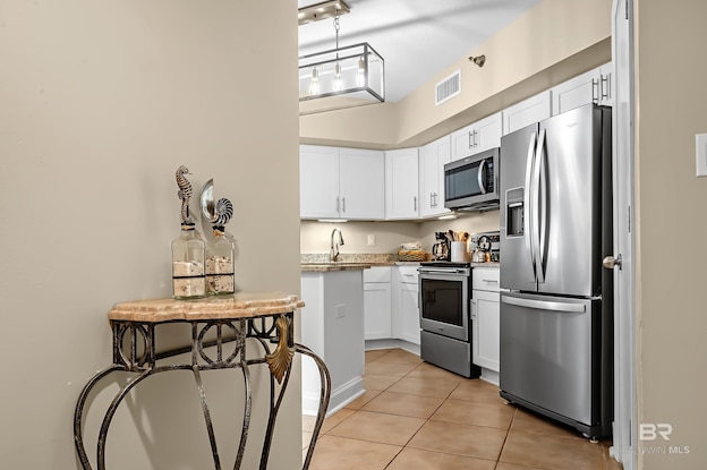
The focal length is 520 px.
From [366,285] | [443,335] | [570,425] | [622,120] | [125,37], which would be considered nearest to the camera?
[125,37]

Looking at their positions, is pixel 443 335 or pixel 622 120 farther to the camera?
pixel 443 335

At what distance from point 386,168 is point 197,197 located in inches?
170

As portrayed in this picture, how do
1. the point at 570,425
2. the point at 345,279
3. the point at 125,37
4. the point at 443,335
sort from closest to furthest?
the point at 125,37 < the point at 570,425 < the point at 345,279 < the point at 443,335

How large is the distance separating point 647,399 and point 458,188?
10.1 ft

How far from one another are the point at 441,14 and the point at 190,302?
3.04 m

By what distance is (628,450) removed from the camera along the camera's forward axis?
2195mm

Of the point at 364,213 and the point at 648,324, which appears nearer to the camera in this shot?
the point at 648,324

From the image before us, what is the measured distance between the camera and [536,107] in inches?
145

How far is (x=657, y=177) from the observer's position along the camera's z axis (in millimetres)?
1605

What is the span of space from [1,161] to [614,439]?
270 centimetres

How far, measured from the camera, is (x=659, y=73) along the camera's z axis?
161cm

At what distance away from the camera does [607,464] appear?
2387mm

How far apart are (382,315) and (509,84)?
2.66 meters

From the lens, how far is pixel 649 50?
1.61m

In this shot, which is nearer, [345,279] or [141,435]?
[141,435]

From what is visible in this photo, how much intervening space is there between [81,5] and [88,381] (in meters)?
0.88

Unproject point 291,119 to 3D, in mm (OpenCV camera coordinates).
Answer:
(-226, -423, 1888)

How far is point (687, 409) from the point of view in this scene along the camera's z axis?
1.57 meters

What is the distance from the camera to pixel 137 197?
134cm

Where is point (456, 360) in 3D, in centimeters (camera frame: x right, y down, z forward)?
(82, 101, 415)

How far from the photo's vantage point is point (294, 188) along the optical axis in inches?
74.7

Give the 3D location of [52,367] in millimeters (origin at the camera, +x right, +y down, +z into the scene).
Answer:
(-661, 291, 1134)
